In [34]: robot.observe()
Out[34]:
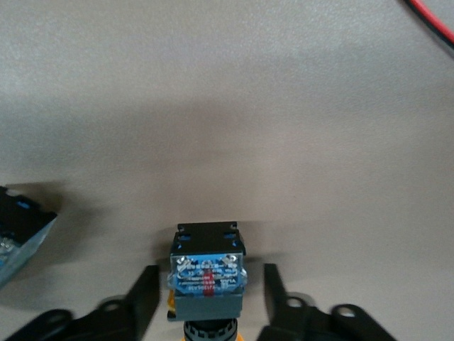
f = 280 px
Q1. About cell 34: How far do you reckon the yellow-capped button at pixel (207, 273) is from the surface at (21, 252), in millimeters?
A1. About 80 mm, straight-line.

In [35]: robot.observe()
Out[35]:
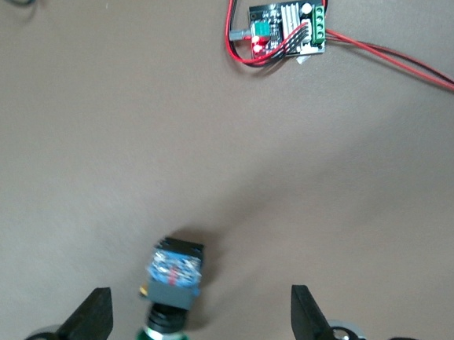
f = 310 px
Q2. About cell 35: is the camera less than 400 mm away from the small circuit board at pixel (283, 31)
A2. yes

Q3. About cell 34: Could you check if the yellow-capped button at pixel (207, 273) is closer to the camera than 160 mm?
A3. yes

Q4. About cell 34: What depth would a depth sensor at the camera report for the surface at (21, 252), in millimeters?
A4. Around 116 mm.

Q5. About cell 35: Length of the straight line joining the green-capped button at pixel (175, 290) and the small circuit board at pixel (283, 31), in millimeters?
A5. I'd say 190 mm.

